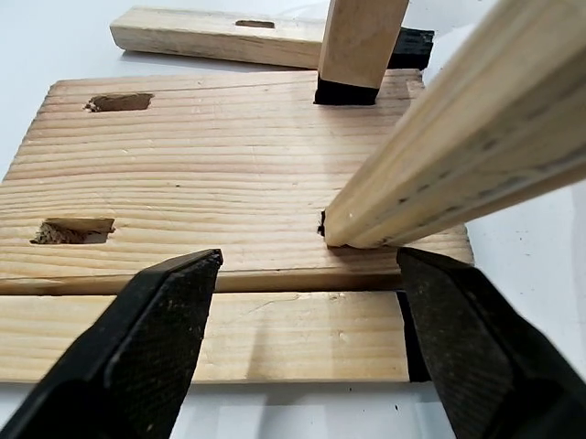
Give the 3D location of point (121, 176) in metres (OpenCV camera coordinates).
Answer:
(-0.095, -0.032, 0.147)

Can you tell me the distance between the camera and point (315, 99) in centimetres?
17.0

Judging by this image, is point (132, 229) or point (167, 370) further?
point (132, 229)

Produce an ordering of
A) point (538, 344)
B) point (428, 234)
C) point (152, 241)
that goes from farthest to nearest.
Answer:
point (152, 241) → point (428, 234) → point (538, 344)

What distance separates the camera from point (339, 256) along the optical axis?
12.1 cm

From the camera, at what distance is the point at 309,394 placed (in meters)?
0.118

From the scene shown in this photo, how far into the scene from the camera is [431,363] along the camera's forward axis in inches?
2.92

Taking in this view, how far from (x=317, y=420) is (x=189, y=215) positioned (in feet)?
0.351

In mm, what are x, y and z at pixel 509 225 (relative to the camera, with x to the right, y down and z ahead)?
(117, -7, 155)

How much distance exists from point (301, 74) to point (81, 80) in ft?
0.486

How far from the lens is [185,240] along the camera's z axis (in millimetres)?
128

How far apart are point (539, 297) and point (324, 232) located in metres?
0.112

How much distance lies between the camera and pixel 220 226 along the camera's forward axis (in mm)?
131

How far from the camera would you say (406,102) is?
16.8 centimetres

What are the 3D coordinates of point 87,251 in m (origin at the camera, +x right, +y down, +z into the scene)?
(-0.098, 0.007, 0.128)

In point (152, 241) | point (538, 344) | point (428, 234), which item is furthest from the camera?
point (152, 241)

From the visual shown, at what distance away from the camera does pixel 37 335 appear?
0.374 ft

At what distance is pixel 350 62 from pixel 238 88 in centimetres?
7.3

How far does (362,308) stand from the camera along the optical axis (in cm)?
11.6

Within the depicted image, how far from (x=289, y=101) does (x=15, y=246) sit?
0.161 metres

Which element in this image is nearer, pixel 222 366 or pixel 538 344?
pixel 538 344

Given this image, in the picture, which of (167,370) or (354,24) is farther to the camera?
(354,24)

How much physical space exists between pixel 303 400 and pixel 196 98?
0.588 feet
